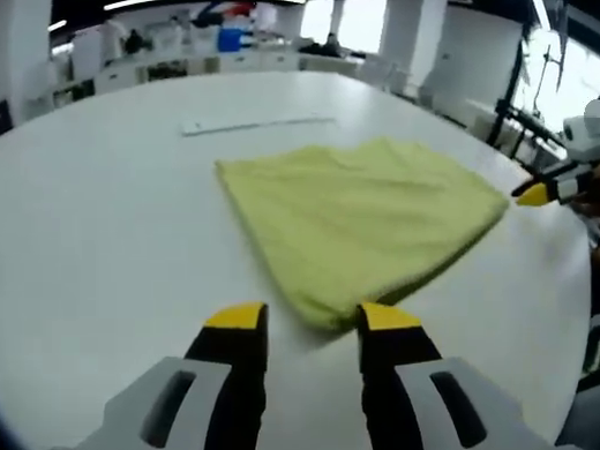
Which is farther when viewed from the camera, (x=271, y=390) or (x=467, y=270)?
(x=467, y=270)

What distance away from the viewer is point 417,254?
197 mm

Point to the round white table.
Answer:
(82, 219)

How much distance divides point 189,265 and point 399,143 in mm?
374

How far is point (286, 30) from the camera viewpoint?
4.917 meters

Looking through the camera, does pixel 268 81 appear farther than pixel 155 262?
Yes

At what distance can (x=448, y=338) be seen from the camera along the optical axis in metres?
0.138

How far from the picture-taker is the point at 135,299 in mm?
137

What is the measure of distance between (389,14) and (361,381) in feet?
16.890

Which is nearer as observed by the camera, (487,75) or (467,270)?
(467,270)

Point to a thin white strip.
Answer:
[259, 124]

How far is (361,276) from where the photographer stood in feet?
0.576

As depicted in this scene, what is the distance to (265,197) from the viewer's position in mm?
230

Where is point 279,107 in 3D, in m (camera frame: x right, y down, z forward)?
(-0.043, -0.238, 0.462)

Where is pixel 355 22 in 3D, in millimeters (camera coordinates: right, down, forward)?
(1279, -4709, 4196)

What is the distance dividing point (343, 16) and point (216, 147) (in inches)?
257.38

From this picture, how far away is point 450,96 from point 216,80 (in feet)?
15.367

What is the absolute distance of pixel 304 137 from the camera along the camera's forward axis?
35.5 cm

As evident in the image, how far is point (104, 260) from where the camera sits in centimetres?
15.2

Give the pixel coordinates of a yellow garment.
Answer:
(359, 208)
